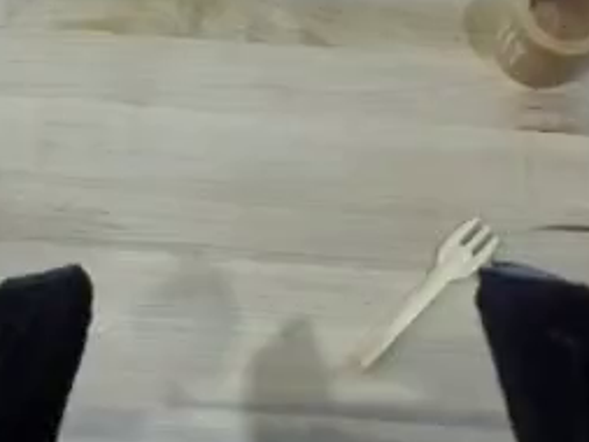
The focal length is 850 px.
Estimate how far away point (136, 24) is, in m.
0.537
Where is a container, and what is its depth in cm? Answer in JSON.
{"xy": [545, 19], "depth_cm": 50.5}
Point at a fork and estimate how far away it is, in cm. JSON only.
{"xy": [429, 294], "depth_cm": 50.2}
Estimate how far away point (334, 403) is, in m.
0.496
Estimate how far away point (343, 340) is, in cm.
50.2
